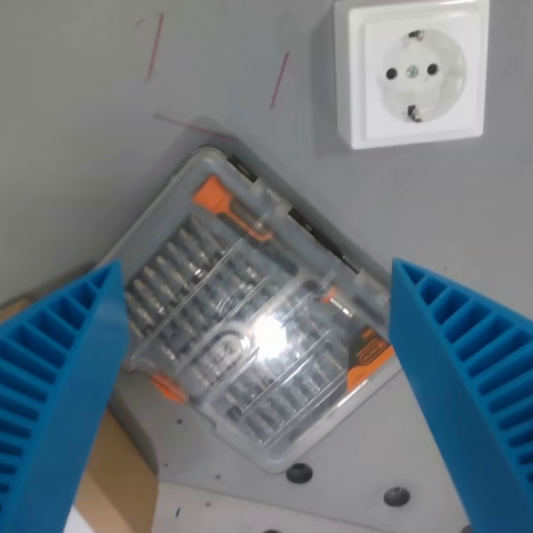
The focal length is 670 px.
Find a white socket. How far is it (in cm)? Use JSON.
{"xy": [410, 60], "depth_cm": 31.2}
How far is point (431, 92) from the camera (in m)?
0.319
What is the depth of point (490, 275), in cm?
39.7
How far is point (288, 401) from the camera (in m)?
0.404
